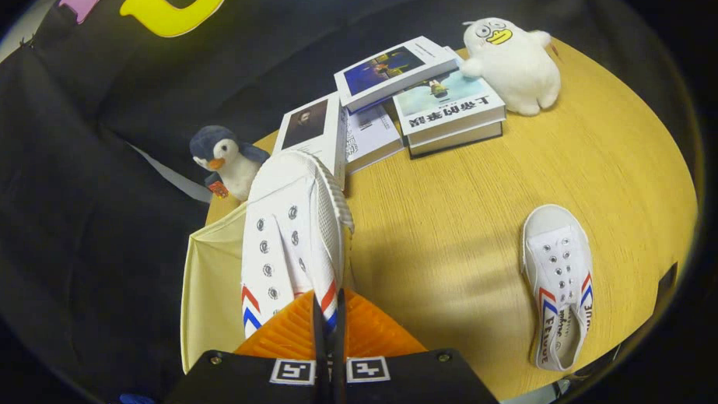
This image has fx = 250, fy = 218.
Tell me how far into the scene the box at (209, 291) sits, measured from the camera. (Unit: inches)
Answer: 13.1 in
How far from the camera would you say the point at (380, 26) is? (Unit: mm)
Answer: 525 mm
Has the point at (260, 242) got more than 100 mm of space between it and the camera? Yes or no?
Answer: yes
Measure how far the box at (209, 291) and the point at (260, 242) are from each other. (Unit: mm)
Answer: 281 mm
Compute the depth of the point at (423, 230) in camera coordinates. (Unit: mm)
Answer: 363 mm
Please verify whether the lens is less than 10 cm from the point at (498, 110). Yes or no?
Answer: no
